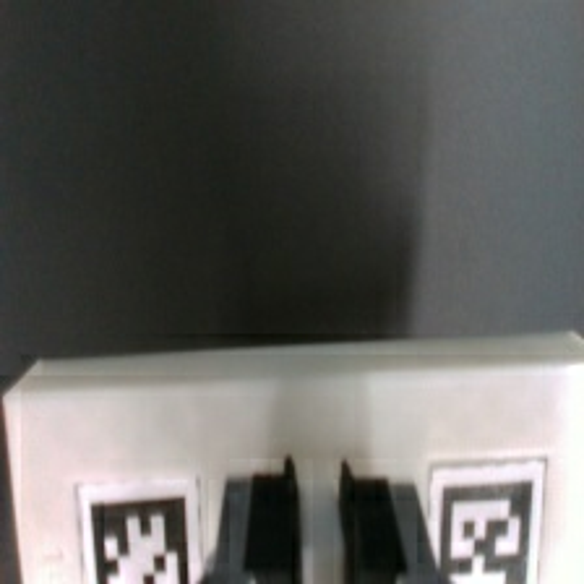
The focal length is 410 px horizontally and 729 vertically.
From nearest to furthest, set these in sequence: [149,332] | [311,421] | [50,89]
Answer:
1. [311,421]
2. [50,89]
3. [149,332]

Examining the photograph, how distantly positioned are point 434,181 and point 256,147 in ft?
0.182

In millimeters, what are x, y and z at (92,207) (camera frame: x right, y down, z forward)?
(-59, -13, 120)

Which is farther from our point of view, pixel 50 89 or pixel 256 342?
pixel 256 342

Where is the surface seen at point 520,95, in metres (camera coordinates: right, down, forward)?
(0.068, -0.033, 0.126)

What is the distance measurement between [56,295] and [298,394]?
0.086 m

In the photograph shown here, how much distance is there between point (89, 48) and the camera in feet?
0.360

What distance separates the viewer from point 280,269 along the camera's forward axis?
0.131m

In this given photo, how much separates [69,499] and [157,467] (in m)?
0.017

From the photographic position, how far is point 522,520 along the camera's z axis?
0.267 feet

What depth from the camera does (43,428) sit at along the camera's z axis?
0.076 m

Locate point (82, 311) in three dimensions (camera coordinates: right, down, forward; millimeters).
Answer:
(-65, 4, 127)

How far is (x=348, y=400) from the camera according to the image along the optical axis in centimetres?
7.7

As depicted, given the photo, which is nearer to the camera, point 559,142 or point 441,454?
point 441,454

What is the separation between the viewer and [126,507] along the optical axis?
78mm

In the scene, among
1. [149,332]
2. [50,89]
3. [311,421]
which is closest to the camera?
[311,421]

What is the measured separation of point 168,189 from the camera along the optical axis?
0.402 feet

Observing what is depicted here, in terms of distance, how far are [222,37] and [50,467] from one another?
7.3 centimetres

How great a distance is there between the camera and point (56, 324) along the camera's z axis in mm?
126

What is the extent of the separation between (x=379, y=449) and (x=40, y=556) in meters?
0.066

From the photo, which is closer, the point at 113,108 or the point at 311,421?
the point at 311,421

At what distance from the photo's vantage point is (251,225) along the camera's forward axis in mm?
128

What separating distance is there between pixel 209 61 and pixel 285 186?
30mm
